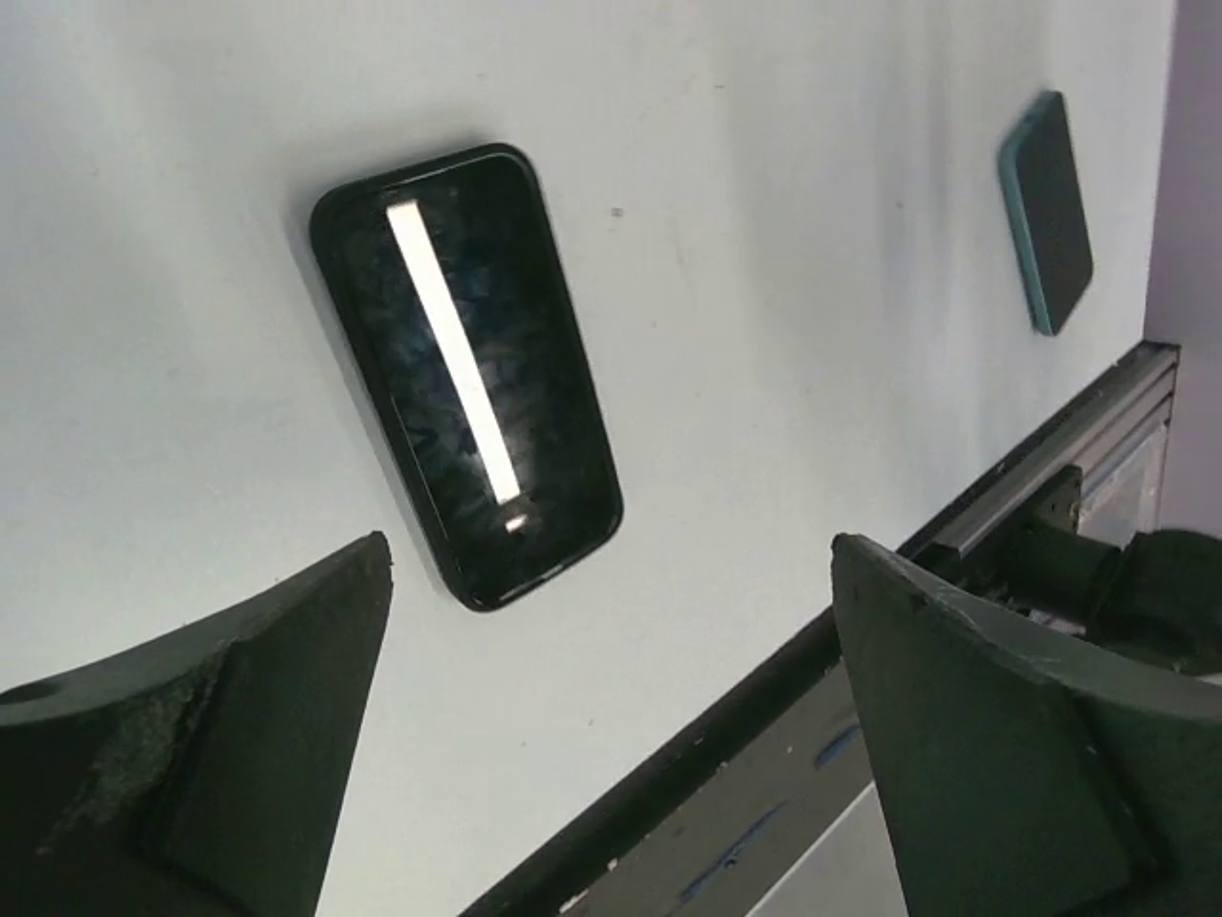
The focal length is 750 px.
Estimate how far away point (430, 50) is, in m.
0.222
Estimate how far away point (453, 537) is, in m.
0.253
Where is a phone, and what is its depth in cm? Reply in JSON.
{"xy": [434, 253], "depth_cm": 22.7}
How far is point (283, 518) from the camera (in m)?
0.227
